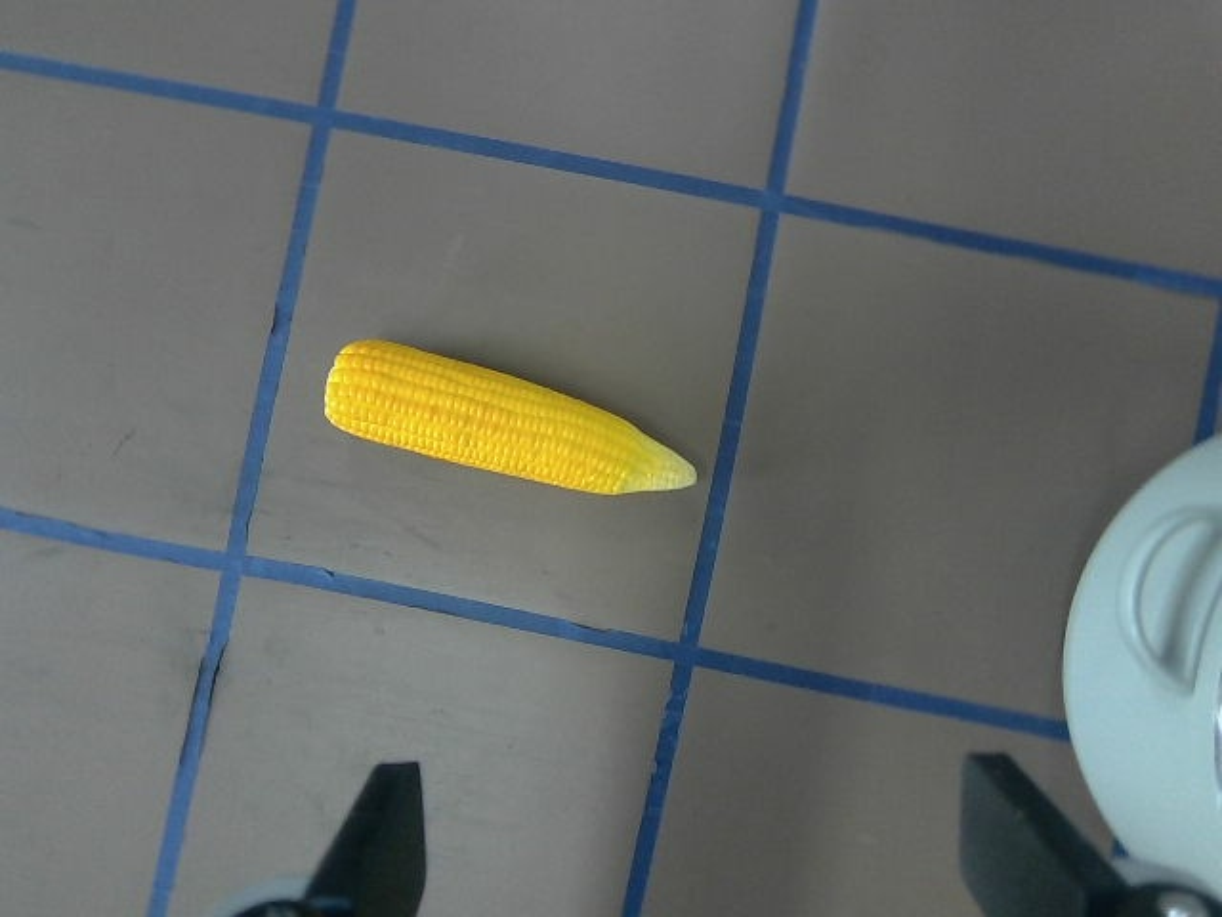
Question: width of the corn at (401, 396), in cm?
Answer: Approximately 4.6 centimeters.

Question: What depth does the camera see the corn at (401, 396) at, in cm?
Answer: Depth: 41.1 centimeters.

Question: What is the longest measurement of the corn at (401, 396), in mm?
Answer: It's 180 millimeters long.

